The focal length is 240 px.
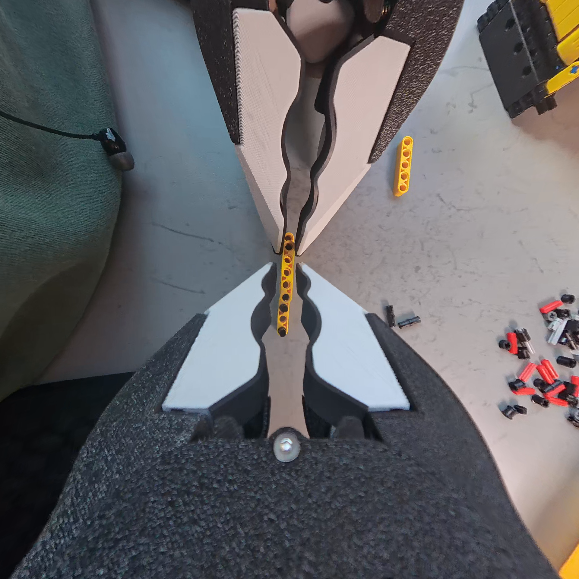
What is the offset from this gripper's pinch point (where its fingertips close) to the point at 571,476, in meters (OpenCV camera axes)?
(0.232, 0.168, 0.047)

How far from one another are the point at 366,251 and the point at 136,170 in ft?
0.555

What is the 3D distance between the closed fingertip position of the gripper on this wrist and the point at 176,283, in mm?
81

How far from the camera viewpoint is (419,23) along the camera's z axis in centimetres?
8.6

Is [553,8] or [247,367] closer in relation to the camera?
[247,367]

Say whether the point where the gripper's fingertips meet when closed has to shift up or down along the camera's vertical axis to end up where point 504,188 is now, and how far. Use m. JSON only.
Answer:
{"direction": "up", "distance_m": 0.063}

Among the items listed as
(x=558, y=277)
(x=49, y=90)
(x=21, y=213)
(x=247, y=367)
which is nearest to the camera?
(x=247, y=367)

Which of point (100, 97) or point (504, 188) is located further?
point (504, 188)

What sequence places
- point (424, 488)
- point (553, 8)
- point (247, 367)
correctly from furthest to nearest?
point (553, 8), point (247, 367), point (424, 488)

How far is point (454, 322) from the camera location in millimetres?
187

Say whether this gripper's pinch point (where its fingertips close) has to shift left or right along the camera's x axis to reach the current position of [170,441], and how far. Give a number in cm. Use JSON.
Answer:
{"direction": "left", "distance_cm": 2.7}

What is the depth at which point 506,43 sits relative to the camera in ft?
0.545

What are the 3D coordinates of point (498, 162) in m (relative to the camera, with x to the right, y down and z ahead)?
(0.159, -0.097, 0.186)

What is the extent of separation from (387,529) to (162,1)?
28.0 centimetres

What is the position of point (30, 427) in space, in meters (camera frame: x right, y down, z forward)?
(-0.154, 0.082, 0.145)

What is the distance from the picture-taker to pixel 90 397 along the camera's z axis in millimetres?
150

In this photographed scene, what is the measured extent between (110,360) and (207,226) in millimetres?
114

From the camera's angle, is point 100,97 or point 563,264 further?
point 563,264

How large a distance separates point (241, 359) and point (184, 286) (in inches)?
4.44

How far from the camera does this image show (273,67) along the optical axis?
0.092 metres

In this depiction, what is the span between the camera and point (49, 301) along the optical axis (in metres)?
0.131

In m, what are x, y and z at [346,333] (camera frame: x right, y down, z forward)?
(0.020, 0.015, 0.086)

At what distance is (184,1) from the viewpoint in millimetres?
163

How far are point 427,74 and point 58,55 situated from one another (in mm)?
192

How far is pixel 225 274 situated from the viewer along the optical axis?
0.172 m

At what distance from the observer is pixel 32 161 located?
104mm

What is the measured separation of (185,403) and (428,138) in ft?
0.740
